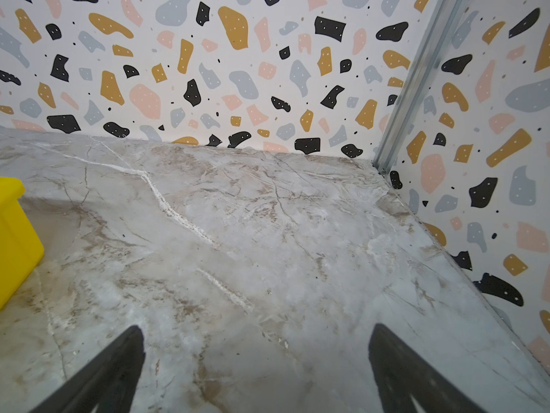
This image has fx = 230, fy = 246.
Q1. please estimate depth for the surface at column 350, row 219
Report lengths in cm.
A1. The surface at column 350, row 219 sits about 33.3 cm away.

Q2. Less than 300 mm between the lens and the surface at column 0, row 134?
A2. No

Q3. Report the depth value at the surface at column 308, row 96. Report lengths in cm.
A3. Around 45.4 cm.

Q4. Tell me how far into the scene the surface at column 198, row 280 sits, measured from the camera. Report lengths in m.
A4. The depth is 0.222 m.

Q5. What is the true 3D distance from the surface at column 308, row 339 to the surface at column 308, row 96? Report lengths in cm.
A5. I get 39.9 cm.

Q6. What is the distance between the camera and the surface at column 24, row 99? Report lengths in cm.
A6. About 39.9 cm from the camera.

